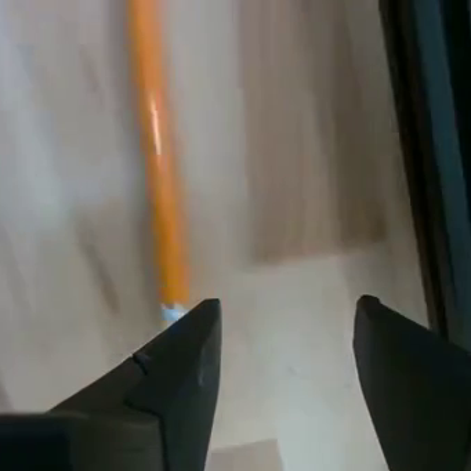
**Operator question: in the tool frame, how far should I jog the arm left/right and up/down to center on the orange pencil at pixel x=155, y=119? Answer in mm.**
left: 39 millimetres, up: 45 millimetres

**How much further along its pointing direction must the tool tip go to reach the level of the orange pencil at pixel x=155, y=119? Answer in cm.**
4.0 centimetres

